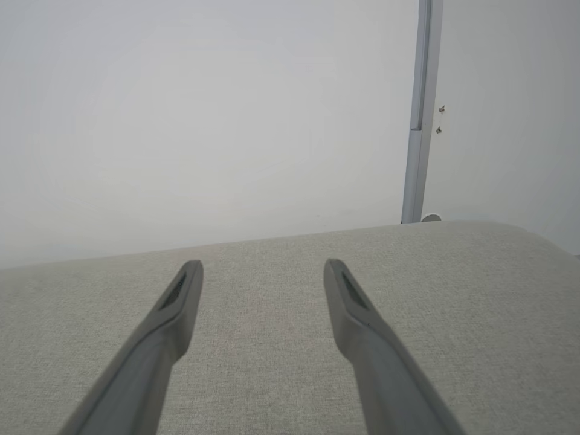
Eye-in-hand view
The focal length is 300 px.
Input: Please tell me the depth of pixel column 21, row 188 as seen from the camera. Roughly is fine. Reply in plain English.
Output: Seen from the camera, pixel column 21, row 188 lies at a depth of 53cm.
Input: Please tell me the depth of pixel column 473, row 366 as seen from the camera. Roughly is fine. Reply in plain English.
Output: Seen from the camera, pixel column 473, row 366 lies at a depth of 24cm.
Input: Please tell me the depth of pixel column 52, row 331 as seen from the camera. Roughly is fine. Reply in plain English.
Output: Seen from the camera, pixel column 52, row 331 lies at a depth of 29cm.
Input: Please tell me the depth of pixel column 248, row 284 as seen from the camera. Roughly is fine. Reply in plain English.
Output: Seen from the camera, pixel column 248, row 284 lies at a depth of 34cm.
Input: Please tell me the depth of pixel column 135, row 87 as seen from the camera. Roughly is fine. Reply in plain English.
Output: Seen from the camera, pixel column 135, row 87 lies at a depth of 48cm.
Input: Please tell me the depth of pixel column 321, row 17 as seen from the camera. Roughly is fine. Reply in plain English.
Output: Seen from the camera, pixel column 321, row 17 lies at a depth of 47cm.
